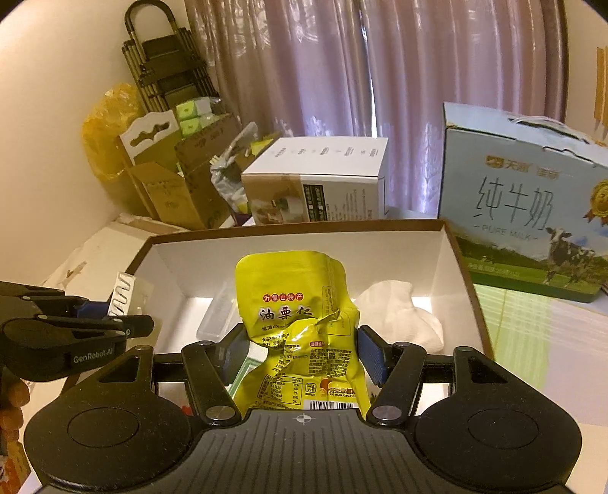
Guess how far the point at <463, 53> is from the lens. The camera is 727 mm from the point at <463, 53>.
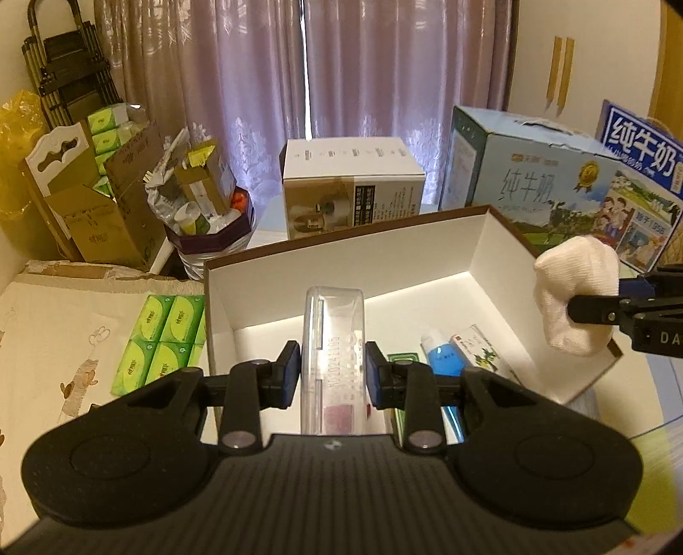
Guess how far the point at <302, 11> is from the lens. The camera is 961 mm from the point at <302, 11>.
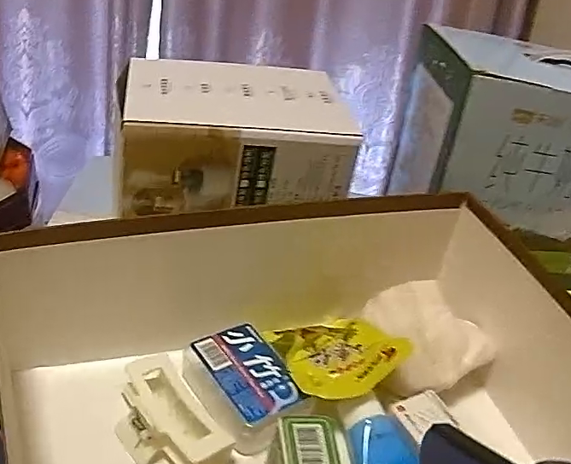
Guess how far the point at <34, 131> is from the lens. The camera is 1526 mm from the point at <34, 131>.
